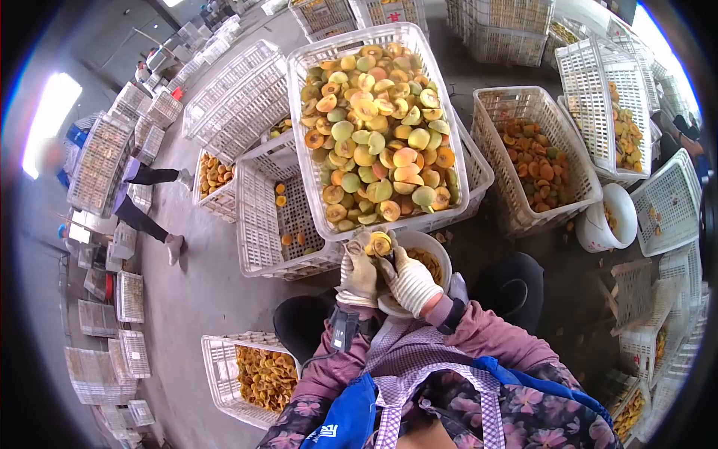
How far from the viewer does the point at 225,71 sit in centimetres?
75.5

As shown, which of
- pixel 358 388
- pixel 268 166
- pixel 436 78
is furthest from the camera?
pixel 268 166

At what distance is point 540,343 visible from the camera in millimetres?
258

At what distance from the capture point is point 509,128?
30.54 inches

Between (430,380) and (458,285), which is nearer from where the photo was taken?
(430,380)

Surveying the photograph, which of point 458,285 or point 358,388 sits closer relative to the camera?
point 358,388

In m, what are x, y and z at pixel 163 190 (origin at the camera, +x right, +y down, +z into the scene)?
(-2.215, -0.422, 1.694)

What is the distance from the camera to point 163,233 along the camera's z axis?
118.5 cm

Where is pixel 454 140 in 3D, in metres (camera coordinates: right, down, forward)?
(0.189, -0.199, 0.458)

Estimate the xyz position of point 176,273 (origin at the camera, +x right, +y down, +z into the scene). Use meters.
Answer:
(-1.403, 0.315, 1.214)

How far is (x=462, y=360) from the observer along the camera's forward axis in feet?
1.161

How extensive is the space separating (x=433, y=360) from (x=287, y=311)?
324 mm

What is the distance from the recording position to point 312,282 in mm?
1051

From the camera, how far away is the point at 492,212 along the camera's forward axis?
79.3 centimetres

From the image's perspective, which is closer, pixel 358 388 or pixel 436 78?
pixel 358 388

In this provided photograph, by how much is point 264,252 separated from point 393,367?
695mm

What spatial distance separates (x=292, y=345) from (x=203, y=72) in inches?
212.09

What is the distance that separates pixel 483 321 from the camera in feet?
1.024

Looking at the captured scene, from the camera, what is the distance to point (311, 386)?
1.031 ft

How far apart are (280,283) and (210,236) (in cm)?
66.8

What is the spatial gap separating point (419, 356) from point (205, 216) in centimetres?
155.6

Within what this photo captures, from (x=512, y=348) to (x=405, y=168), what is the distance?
0.391 meters

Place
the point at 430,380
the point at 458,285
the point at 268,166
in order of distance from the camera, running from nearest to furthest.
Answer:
the point at 430,380 < the point at 458,285 < the point at 268,166
